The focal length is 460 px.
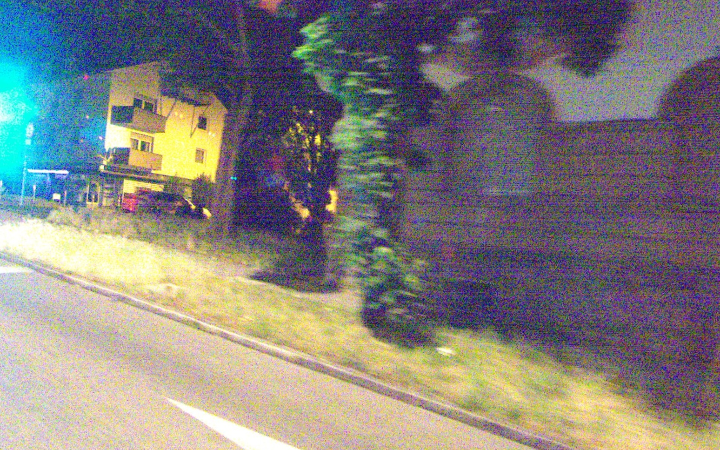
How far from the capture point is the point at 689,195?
644cm

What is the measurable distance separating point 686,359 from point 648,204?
2.02 m

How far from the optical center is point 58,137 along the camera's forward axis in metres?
32.7

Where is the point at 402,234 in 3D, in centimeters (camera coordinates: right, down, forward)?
(51, 11, 561)

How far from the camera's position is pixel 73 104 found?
32.0 metres

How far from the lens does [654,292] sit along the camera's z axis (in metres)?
6.41

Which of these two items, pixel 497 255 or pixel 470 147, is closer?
pixel 497 255

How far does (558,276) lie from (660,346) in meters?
1.49

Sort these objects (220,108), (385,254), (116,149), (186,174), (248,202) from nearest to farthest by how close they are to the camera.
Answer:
(385,254)
(248,202)
(116,149)
(186,174)
(220,108)

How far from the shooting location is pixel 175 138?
3477 cm

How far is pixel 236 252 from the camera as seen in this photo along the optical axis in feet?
37.7

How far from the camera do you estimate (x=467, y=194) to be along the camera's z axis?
769cm

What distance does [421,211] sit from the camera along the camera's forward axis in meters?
8.09

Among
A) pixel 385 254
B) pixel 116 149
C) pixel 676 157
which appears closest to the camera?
pixel 385 254

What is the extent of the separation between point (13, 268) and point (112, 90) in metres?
27.1

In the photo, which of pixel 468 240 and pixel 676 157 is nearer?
pixel 676 157

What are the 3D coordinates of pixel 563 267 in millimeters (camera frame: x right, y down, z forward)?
(2993, 595, 6925)

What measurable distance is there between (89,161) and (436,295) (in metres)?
30.8

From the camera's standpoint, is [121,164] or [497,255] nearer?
[497,255]

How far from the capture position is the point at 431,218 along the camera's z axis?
799cm

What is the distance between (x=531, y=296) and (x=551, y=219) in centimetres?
117

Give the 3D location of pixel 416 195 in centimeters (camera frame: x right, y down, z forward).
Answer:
(100, -51, 813)

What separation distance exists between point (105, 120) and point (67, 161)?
5.00m
